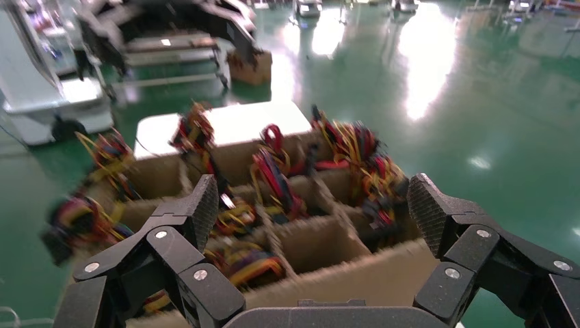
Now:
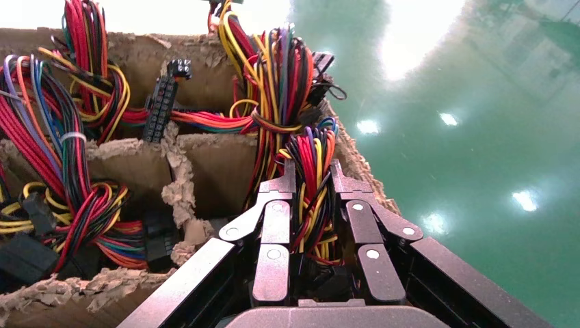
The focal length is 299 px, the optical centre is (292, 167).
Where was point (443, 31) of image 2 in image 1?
[451, 86]
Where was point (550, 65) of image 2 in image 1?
[566, 97]
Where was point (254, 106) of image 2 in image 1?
[345, 157]
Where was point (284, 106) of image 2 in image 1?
[363, 154]
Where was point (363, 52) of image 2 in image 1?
[383, 116]
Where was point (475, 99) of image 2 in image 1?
[497, 139]
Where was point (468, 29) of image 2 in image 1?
[473, 80]
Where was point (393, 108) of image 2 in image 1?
[420, 159]
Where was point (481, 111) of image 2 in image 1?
[506, 149]
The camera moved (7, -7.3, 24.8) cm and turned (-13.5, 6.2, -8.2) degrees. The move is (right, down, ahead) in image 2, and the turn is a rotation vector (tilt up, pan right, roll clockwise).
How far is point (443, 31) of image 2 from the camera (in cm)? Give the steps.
Match in image 1: (451, 86)
Lens distortion: small
Corrected for the turn = (451, 86) rotated by (13.5, -6.2, 8.2) degrees = (438, 34)
Parallax in x = 438 - 443 = -5 px, too small to triangulate
Estimated depth ≈ 296.3 cm
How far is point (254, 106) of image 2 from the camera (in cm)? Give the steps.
Match in image 1: (345, 157)
Lens distortion: small
Corrected for the turn = (345, 157) rotated by (13.5, -6.2, 8.2) degrees = (319, 91)
Parallax in x = 319 - 254 = 65 px
Pixels from centre = 319 - 292 = 27 px
Depth = (focal length · move right - pixels from centre · move ahead) / parallax = (299 · 7 - 27 · 24.8) / 65 = (2093 - 669.6) / 65 = 1423.4 / 65 = 21.9 cm
